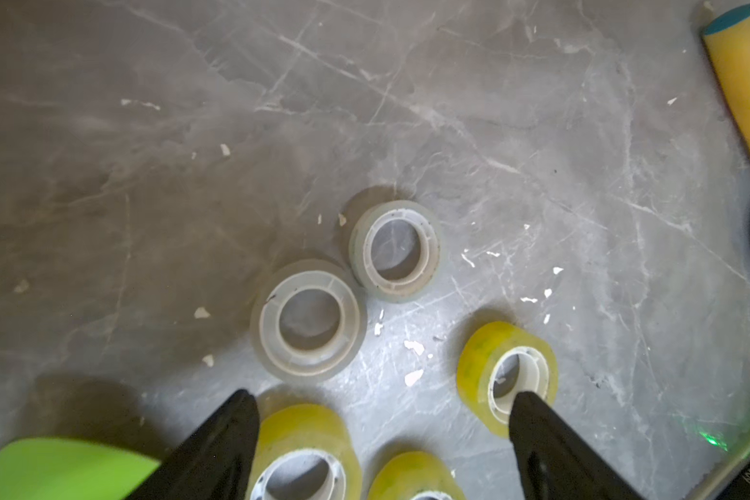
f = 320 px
With the gripper as reference, the yellow roll located at <497, 342> sits to the right.
The forward distance from the fingertips along the tool axis to the yellow roll located at <497, 342> is 0.05 meters.
